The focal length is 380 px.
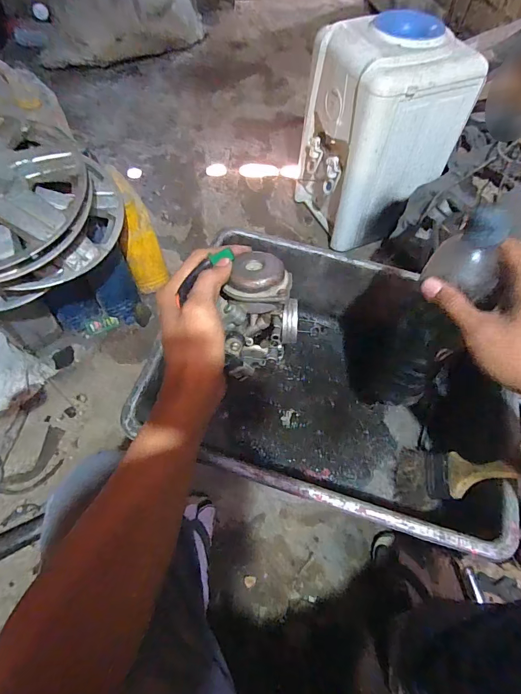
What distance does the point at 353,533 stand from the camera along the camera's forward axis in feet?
2.49

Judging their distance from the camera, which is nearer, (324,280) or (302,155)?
(324,280)

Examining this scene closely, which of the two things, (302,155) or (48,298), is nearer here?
(48,298)

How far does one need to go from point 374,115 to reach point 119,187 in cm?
57.2

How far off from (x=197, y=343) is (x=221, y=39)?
2.04 meters

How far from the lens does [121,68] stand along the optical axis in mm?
1642

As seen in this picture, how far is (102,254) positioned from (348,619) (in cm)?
82.3

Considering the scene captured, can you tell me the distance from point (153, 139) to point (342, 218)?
826 mm

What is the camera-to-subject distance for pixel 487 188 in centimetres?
97.4

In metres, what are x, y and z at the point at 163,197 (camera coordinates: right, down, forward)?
(-0.317, -0.488, 1.233)

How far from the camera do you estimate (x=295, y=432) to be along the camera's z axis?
1.632 feet

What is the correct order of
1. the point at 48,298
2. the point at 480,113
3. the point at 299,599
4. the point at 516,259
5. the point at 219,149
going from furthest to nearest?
the point at 219,149 > the point at 480,113 > the point at 48,298 > the point at 299,599 > the point at 516,259

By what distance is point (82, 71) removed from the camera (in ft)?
5.29

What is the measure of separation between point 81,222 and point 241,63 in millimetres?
1460

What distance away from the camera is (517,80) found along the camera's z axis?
0.97 metres

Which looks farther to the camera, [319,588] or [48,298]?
[48,298]

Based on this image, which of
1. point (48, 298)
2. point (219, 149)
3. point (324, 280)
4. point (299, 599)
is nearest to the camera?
point (324, 280)

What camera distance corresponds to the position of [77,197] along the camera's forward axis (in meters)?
0.68

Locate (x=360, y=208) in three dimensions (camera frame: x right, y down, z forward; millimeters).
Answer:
(270, -376, 1026)

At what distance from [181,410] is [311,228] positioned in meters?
1.02

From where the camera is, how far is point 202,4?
1.85 metres

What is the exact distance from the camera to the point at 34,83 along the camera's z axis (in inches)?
40.56

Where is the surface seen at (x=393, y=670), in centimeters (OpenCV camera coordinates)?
(22.0, 53.6, 62.8)
